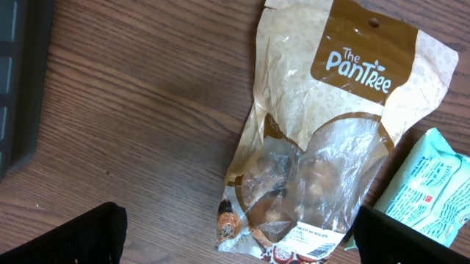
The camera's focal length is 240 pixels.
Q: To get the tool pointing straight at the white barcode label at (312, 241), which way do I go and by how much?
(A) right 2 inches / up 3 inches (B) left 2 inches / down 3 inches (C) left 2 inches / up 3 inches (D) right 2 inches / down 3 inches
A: D
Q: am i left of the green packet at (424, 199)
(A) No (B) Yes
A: B
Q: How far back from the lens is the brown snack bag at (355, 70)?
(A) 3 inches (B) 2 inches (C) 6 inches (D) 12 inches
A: C
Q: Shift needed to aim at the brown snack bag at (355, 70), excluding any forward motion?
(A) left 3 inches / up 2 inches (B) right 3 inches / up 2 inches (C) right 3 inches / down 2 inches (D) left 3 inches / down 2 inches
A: B
